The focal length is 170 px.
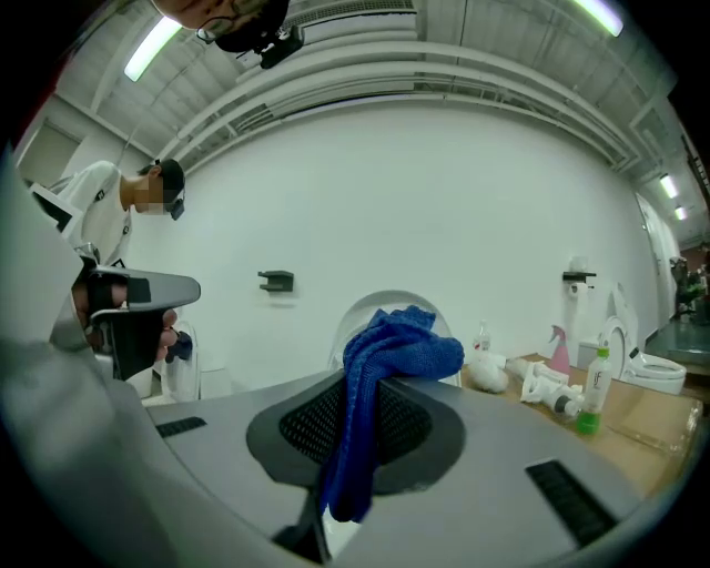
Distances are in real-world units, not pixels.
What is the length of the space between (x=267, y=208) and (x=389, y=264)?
3.042 ft

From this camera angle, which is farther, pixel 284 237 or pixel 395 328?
pixel 284 237

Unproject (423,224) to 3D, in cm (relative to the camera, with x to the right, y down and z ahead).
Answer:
(35.0, -31.7, 82.7)

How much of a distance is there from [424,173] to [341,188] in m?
0.523

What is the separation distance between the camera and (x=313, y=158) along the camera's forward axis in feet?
3.423

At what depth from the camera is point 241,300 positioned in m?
0.957

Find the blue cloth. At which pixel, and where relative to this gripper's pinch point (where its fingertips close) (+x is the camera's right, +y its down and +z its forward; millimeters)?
(389,344), offset (27, -17, -10)

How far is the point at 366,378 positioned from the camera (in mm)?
90

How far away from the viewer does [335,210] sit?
92.9 centimetres

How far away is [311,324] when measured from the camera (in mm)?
845

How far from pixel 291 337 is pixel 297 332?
5.3cm

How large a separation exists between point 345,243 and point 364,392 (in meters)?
0.847

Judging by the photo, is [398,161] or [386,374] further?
[398,161]

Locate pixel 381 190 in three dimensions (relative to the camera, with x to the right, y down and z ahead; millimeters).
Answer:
(139, -552, 902)

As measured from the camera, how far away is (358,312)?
514 millimetres

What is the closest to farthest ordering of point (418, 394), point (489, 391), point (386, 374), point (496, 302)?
point (418, 394) → point (386, 374) → point (489, 391) → point (496, 302)

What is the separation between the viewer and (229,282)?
3.284 feet

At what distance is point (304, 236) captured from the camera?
93.6cm
